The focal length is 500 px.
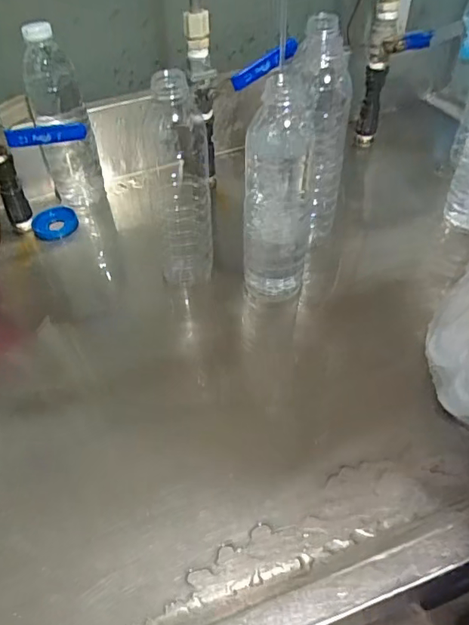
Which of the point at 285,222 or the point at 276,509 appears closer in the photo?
the point at 276,509

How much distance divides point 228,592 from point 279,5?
72.6 centimetres

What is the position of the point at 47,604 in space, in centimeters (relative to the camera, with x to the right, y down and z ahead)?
(-12.6, 19.7, 31.8)

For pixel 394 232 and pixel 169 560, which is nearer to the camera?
pixel 169 560

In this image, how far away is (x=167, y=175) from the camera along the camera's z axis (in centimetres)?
72.7

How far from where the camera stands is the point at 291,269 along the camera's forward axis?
508 mm

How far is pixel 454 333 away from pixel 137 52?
1.769 feet

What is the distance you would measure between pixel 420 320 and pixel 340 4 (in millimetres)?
528

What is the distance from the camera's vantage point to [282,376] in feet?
1.518

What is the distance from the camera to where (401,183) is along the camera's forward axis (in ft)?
2.164

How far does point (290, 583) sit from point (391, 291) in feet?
1.059

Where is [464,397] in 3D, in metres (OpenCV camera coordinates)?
(0.172, 0.066, 0.393)

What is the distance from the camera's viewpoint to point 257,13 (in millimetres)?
718

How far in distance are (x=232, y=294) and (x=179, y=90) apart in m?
0.205

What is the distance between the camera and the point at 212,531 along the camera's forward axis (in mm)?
353

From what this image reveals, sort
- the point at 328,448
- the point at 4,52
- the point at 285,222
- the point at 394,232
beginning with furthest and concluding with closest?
1. the point at 4,52
2. the point at 394,232
3. the point at 285,222
4. the point at 328,448

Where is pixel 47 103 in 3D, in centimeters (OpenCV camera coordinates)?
(-22.4, -24.8, 58.5)

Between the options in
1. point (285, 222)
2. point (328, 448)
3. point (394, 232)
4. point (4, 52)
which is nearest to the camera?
point (328, 448)

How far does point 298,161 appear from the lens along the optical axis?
43.8cm

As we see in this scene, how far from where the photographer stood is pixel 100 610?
1.031 feet

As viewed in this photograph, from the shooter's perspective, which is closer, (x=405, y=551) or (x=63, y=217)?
(x=405, y=551)

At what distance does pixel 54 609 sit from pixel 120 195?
50.5 centimetres

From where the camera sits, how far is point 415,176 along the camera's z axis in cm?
67.8
